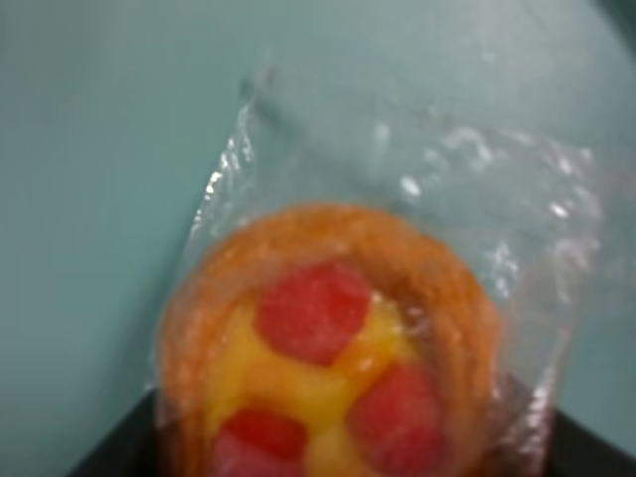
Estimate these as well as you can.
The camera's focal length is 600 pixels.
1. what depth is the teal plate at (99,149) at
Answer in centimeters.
Somewhere near 13 centimeters.
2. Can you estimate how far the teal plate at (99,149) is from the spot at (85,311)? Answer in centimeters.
I get 4 centimeters.
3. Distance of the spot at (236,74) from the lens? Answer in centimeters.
14 centimeters.
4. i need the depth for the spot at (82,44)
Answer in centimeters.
The camera is 13 centimeters from the spot at (82,44).
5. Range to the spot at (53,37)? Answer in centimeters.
That's 13 centimeters.
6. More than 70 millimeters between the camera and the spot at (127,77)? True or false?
true
